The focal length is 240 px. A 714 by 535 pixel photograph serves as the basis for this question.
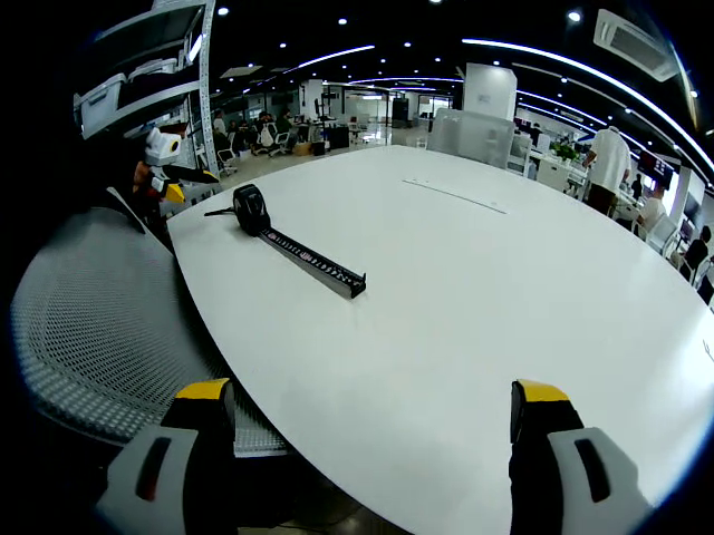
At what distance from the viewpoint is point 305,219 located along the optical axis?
44.4 centimetres

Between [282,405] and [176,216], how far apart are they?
673 millimetres

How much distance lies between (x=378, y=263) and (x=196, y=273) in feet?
0.96

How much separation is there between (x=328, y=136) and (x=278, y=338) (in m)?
5.23

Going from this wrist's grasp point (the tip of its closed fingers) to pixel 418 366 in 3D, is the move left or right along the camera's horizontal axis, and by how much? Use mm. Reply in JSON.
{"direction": "right", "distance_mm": 45}

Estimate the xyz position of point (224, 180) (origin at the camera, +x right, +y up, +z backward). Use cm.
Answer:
(-244.7, 163.5, -333.7)

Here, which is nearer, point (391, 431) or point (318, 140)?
point (391, 431)

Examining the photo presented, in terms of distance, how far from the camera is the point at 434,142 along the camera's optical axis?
1166mm

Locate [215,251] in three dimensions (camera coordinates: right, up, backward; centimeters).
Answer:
(-26.9, 4.1, -36.2)

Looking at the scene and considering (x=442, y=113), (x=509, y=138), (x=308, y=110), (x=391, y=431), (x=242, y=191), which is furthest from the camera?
(x=308, y=110)

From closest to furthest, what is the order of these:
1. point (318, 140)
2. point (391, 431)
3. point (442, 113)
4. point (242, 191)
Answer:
point (391, 431)
point (242, 191)
point (442, 113)
point (318, 140)

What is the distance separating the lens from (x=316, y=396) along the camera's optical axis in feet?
0.59

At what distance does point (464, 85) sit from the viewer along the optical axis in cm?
347.9

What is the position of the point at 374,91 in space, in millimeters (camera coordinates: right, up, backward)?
(232, 5114, -5185)

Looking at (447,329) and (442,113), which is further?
(442,113)

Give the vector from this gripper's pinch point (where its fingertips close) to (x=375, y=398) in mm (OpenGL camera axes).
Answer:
(4, -44, -56)

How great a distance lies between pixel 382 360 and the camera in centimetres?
21.1

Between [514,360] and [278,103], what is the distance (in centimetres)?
713.1

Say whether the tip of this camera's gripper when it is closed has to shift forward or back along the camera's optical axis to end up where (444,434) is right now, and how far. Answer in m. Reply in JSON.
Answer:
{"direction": "forward", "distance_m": 0.026}

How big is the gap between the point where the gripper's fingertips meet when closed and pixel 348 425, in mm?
72

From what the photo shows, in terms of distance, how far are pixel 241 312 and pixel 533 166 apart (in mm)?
3584

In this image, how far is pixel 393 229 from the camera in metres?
0.41

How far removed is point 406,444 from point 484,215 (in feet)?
1.58

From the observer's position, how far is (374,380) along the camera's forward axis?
19.5 centimetres

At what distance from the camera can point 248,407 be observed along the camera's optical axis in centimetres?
16.8

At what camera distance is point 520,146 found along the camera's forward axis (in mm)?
2268

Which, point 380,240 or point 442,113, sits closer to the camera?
point 380,240
